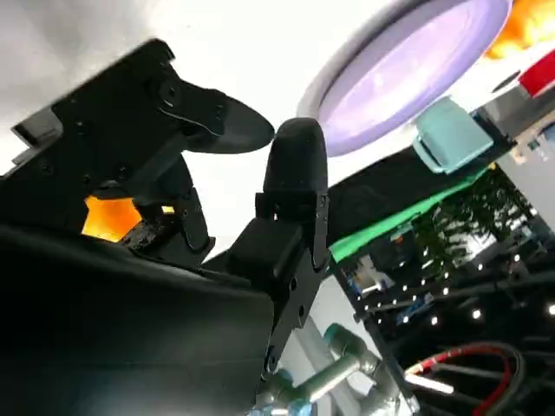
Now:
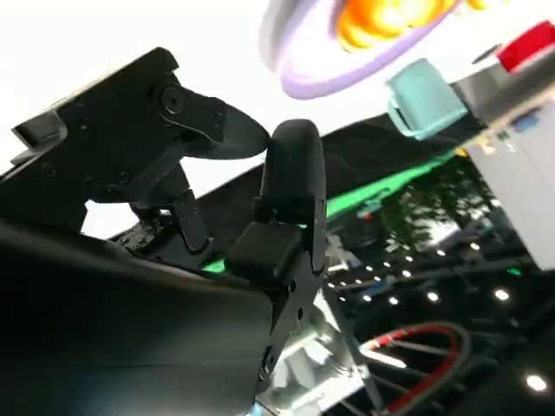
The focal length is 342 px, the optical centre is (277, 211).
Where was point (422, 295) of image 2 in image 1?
[465, 314]
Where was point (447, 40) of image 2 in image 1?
[468, 79]
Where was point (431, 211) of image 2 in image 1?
[465, 225]
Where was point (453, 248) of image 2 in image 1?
[493, 261]
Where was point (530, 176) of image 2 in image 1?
out of view
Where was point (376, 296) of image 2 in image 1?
[415, 317]
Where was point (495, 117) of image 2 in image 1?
[523, 130]
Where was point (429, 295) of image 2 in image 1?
[473, 313]
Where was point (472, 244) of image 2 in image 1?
[513, 256]
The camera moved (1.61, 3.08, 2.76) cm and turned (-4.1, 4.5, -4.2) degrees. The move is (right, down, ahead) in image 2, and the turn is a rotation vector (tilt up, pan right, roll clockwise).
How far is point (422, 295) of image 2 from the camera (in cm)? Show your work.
Same point in image 1: (465, 314)
Lens distortion: small
Without the rotation = (465, 314) rotated by (4.1, -4.5, 4.2) degrees = (422, 296)
Disparity in y = 296 - 295 = 1 px, too small to triangulate
Depth by eye ≈ 460.1 cm
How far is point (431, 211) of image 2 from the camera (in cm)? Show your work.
Same point in image 1: (465, 225)
Lens distortion: small
Without the rotation = (465, 225) rotated by (4.1, -4.5, 4.2) degrees = (431, 213)
Disparity in y = 213 - 211 = 2 px, too small to triangulate
Depth by eye ≈ 429.7 cm
